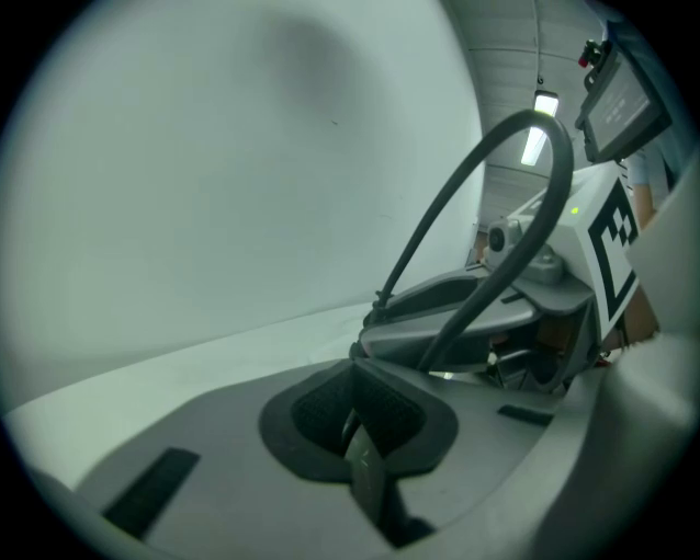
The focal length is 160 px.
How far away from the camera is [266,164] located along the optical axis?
123mm

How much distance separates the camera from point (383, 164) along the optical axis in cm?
21.7

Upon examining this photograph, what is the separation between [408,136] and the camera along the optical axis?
0.24 metres

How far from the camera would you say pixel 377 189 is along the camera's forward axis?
22.5 centimetres

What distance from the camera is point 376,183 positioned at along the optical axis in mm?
219

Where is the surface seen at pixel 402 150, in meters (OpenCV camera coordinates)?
(0.090, -0.224, 0.236)

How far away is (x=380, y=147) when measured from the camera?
19.8cm

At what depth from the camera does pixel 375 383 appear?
7.8 centimetres

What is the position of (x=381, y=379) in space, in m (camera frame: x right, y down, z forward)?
(0.016, 0.051, 0.076)

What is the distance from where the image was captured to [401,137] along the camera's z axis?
223 mm

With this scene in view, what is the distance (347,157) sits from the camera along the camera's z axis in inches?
6.70

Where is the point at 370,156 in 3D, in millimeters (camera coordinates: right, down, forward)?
(27, -168, 192)
